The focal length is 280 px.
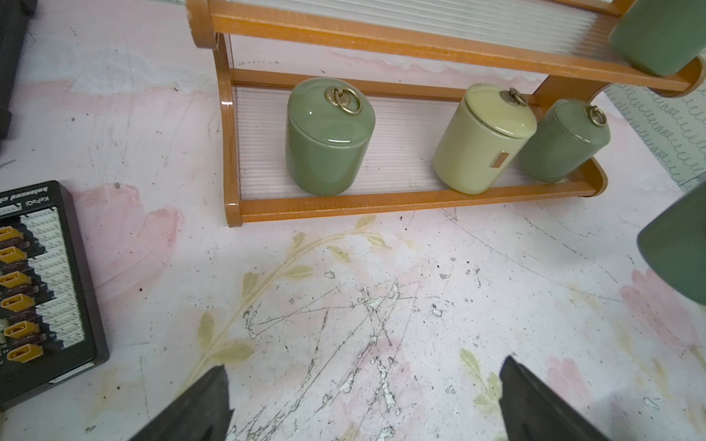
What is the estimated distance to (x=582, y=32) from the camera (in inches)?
11.73

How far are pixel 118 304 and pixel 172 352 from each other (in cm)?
5.5

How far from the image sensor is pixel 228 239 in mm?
266

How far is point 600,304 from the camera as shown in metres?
0.327

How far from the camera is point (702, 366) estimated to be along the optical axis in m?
0.318

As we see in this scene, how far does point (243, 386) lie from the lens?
21.7cm

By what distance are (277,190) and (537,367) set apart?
0.313 meters

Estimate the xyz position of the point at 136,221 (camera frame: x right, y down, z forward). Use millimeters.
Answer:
(-187, 1, 255)

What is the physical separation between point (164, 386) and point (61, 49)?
13.96 inches

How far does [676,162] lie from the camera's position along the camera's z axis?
0.551 metres

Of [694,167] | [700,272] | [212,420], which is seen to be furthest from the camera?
[694,167]

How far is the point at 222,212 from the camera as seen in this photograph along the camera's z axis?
10.87 inches

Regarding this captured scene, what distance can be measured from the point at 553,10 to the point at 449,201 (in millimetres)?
232

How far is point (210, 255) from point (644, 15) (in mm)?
451

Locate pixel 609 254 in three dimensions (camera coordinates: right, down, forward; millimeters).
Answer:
(353, 44, 370)

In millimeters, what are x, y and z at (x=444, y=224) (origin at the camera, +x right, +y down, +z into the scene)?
(108, 4, 330)

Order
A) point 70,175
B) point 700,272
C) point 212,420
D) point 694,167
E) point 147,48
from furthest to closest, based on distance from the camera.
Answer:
point 694,167, point 147,48, point 70,175, point 700,272, point 212,420

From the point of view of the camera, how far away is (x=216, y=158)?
30.1 cm

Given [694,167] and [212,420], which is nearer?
[212,420]

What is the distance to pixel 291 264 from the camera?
0.268 metres

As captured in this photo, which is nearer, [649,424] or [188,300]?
[188,300]

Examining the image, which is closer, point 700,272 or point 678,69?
point 700,272

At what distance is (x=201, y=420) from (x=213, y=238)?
20.3cm
